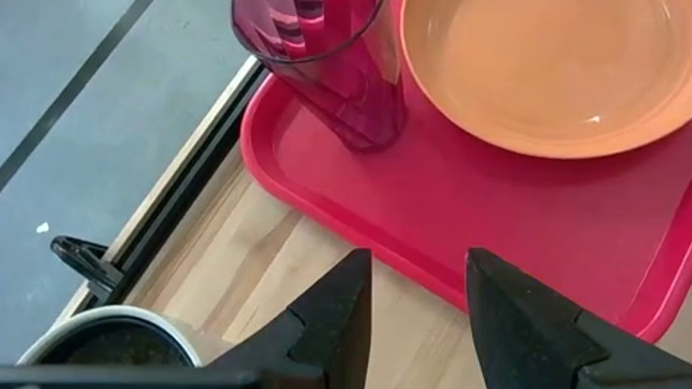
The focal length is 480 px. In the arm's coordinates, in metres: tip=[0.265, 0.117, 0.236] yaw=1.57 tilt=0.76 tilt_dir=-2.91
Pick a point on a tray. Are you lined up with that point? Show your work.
Tray: pixel (601, 223)
Going straight down, the gripper lands at: (473, 345)
Gap right in the picture ≈ 0.097 m
Gap up in the picture ≈ 0.081 m
Picture right, in the arm's axes = (cos(yaw), sin(yaw)) = (cos(1.57), sin(1.57)) = (0.001, 1.000)
Picture up, in the arm's axes = (-sin(yaw), cos(yaw)) = (-1.000, 0.001)
Move = gap right × picture right + gap up × picture up = 0.097 × (0.001, 1.000) + 0.081 × (-1.000, 0.001) = (-0.081, 0.097) m
Target = tip + move = (0.265, 0.117) + (-0.081, 0.097) = (0.184, 0.214) m
Length of the move = √((-0.081)² + 0.097²) = 0.126 m
Lined up (within 0.02 m)? 0.126 ≥ 0.02, so no
